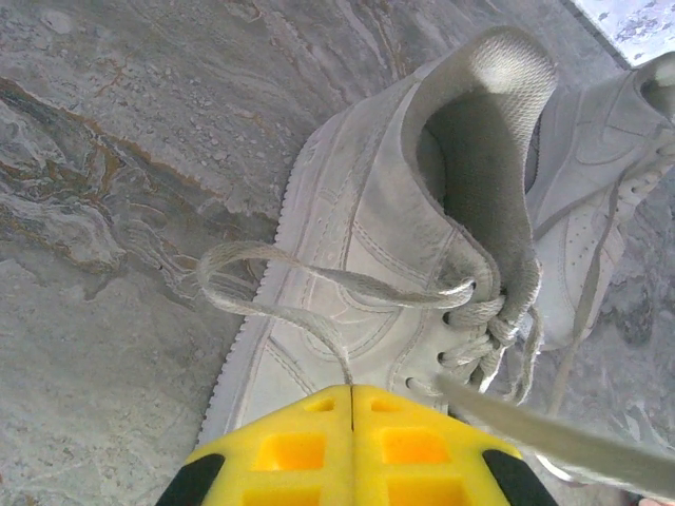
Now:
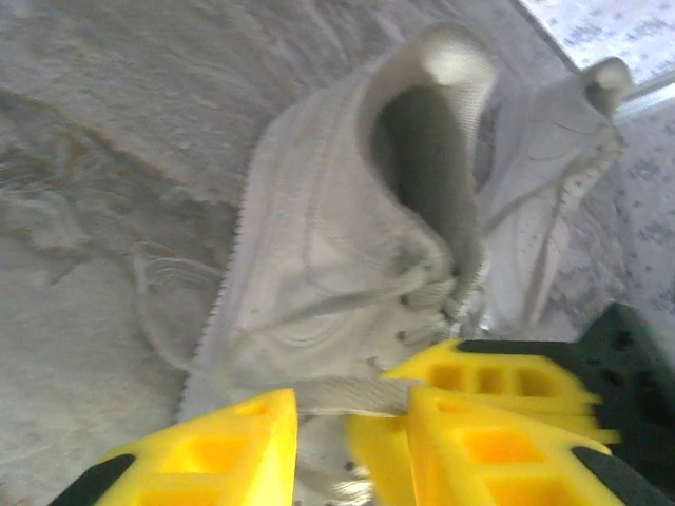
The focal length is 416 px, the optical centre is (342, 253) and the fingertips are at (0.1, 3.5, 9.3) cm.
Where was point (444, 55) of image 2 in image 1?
[499, 60]
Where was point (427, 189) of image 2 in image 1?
[475, 202]
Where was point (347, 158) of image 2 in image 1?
[392, 165]
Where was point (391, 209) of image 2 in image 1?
[437, 220]
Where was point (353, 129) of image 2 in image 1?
[400, 135]
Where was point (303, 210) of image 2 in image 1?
[344, 217]
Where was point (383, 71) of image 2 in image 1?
[433, 76]
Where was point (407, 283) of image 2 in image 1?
[451, 299]
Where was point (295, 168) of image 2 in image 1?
[337, 175]
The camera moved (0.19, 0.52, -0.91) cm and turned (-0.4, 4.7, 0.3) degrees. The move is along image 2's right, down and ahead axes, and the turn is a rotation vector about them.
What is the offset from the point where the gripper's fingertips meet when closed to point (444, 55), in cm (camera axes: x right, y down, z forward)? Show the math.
Same point in image 1: (499, 60)
Lens distortion: too large to triangulate
Depth by eye ≈ 16.7 cm
Right of the camera ≈ 4.1 cm
Down from the camera ≈ -8.1 cm
From the fingertips = (right, down, depth) − fingertips = (4.1, -8.1, 16.7) − (0.1, 3.5, 9.3) = (4.0, -11.6, 7.4) cm
Would the fingertips close on that exact spot? no
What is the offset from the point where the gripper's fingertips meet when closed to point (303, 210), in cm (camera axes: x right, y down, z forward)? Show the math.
Same point in image 1: (344, 217)
Lens distortion: small
Corrected for the turn = (344, 217) rotated by (0.4, -4.7, -0.3) degrees = (310, 214)
Parallax in x = 310 − 303 = 7 px, too small to triangulate
Depth by eye ≈ 16.5 cm
Right of the camera = (x − centre x) × depth / focal length = (303 − 342) × 16.5 / 416 = -1.5 cm
Down from the camera = (y − centre y) × depth / focal length = (210 − 253) × 16.5 / 416 = -1.7 cm
From the fingertips = (right, down, depth) − fingertips = (-1.5, -1.7, 16.5) − (0.1, 3.5, 9.3) = (-1.6, -5.2, 7.2) cm
Would the fingertips close on that exact spot? no
